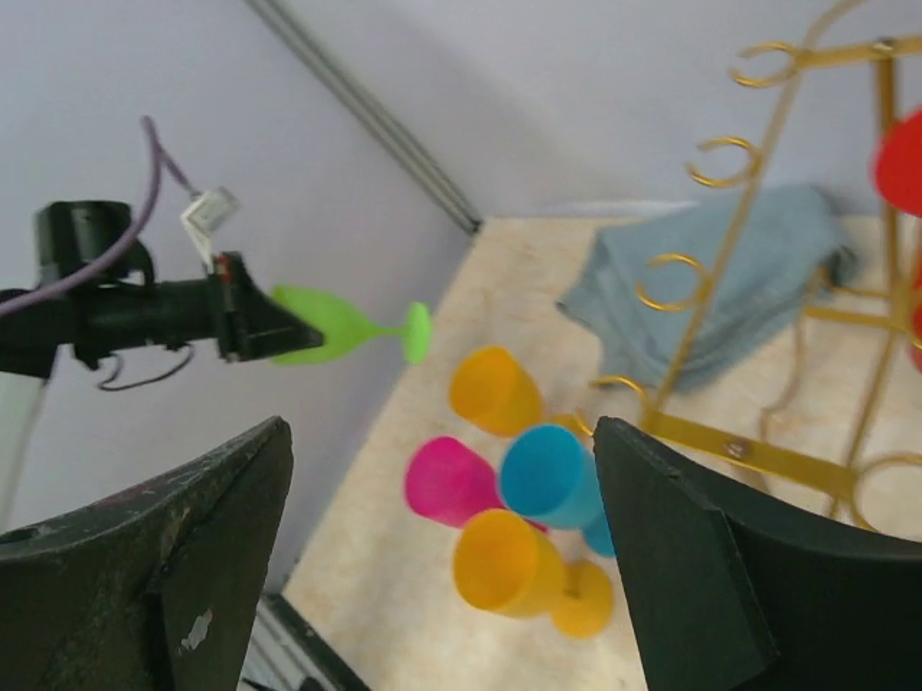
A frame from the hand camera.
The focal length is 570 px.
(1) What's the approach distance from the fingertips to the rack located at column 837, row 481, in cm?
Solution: 1.4 centimetres.
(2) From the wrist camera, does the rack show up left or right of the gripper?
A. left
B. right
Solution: B.
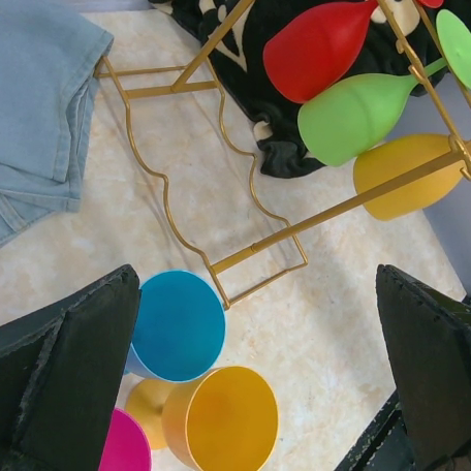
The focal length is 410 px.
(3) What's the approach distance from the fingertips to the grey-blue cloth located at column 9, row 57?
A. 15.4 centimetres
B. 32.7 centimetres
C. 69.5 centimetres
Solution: B.
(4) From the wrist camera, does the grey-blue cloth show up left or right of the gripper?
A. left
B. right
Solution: A.
